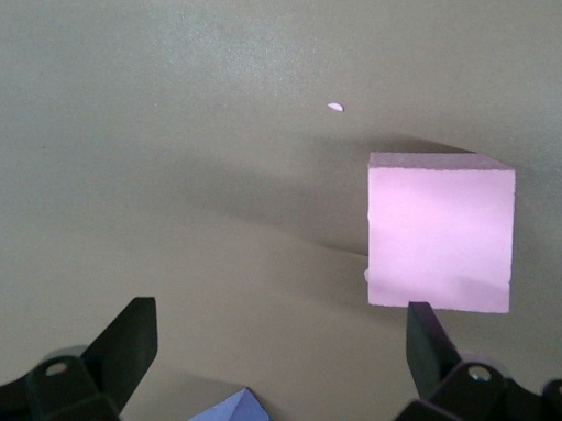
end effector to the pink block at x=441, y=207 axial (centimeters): 1.7
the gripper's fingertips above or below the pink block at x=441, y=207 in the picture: below
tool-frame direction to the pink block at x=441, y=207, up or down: up
